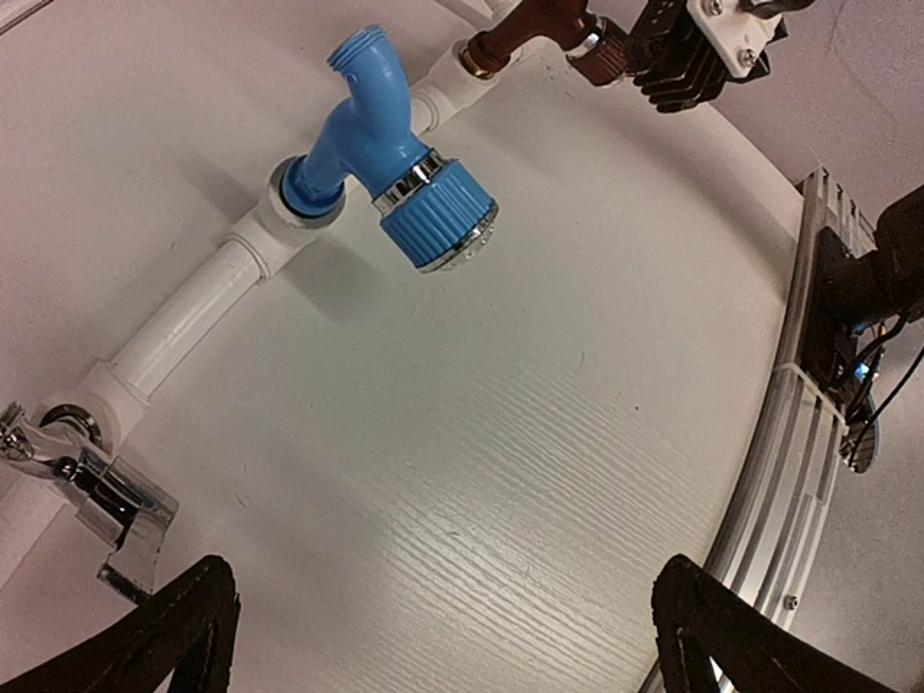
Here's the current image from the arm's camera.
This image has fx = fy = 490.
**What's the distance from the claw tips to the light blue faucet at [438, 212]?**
11.7 cm

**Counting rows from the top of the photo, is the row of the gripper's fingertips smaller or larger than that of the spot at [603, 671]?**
smaller

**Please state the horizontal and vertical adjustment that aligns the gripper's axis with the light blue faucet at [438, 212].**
left by 0.5 cm / up by 5.5 cm

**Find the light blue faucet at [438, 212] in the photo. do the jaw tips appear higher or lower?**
lower

